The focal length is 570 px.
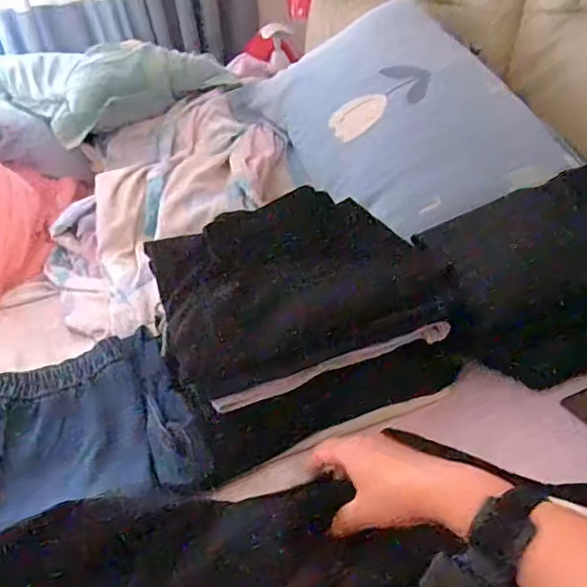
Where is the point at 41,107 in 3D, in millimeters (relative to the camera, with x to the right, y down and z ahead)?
(-548, -406, 1244)

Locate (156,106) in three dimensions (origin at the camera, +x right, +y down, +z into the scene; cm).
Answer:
(-28.0, -38.3, 116.8)

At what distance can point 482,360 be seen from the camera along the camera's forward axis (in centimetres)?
69.5

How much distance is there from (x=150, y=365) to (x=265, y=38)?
2123mm

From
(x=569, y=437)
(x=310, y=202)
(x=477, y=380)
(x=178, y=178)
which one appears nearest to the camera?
(x=569, y=437)

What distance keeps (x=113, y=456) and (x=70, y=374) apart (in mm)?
167

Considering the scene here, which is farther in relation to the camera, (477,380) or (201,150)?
(201,150)

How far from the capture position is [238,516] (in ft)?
1.670

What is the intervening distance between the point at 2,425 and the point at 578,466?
2.089ft

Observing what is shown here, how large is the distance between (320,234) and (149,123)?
599mm

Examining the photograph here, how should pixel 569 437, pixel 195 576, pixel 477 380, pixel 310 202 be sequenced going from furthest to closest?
1. pixel 310 202
2. pixel 477 380
3. pixel 569 437
4. pixel 195 576

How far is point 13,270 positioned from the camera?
95.8 cm

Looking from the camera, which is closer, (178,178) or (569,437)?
(569,437)

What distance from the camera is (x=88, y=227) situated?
1.016 metres

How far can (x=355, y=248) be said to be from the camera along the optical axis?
725 mm

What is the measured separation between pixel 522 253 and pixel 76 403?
0.561m

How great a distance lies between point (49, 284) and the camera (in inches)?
38.06

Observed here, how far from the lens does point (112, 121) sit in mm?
1159

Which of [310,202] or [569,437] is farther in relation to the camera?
[310,202]

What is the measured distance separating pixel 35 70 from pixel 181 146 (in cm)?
44.1

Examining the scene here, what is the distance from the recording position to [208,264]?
680 mm

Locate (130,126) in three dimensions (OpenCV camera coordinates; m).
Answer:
(-0.329, -0.337, 1.154)

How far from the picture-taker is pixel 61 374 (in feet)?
2.387
